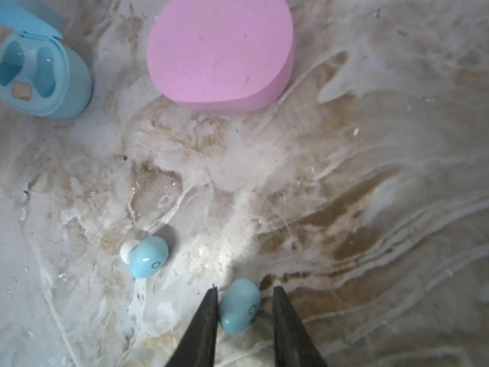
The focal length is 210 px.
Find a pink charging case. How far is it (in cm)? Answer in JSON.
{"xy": [220, 50], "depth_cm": 7.4}
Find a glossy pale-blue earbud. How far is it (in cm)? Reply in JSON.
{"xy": [238, 306], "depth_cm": 9.2}
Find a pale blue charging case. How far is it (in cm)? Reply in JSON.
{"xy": [43, 77], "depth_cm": 11.1}
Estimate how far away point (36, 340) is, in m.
0.14
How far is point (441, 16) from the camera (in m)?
0.08
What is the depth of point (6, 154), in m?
0.15
